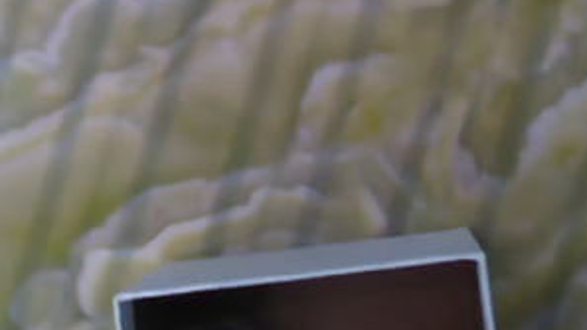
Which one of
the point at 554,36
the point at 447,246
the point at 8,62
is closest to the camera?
the point at 447,246

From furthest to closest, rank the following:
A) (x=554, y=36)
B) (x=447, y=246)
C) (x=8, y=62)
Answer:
(x=8, y=62) → (x=554, y=36) → (x=447, y=246)

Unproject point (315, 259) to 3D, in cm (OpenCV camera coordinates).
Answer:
(0.9, 3.9, 37.4)

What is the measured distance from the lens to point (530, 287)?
0.407 m

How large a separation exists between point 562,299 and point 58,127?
246 millimetres

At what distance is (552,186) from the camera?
0.403 meters

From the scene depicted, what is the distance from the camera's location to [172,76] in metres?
0.419

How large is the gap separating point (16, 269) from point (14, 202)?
0.103 ft

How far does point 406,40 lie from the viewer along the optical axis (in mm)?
406

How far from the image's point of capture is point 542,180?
40.3 centimetres

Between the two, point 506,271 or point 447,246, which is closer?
point 447,246

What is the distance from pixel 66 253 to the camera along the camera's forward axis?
0.430m

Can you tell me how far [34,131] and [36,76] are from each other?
0.084 ft

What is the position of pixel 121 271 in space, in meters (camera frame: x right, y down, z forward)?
(-0.079, 0.049, 0.427)

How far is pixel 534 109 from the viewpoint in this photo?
1.318 ft

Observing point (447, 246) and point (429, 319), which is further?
point (429, 319)

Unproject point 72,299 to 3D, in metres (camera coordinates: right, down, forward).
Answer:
(-0.102, 0.062, 0.431)

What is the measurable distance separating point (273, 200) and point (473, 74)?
0.109m

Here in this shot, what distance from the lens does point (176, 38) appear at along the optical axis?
41.8 centimetres

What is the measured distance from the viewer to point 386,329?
0.414 m

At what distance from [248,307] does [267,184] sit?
5.7cm
